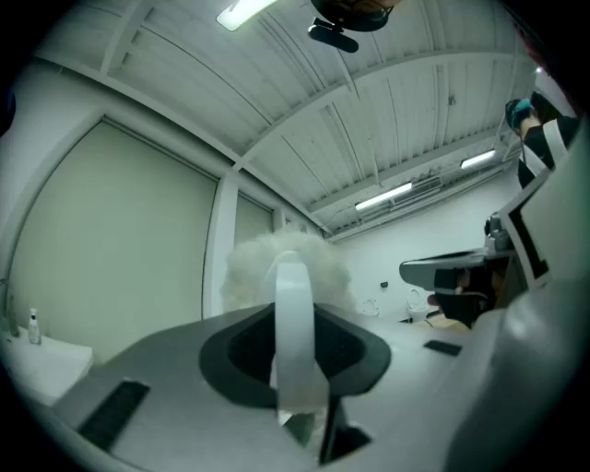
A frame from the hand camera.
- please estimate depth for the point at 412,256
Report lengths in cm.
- 271 centimetres.
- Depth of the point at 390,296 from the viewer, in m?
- 2.74 metres.
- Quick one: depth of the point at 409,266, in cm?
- 13 centimetres.
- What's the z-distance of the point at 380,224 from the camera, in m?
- 3.31 metres.
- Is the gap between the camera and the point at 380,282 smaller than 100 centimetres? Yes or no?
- No.
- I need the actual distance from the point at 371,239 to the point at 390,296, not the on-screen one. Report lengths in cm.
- 150 centimetres.
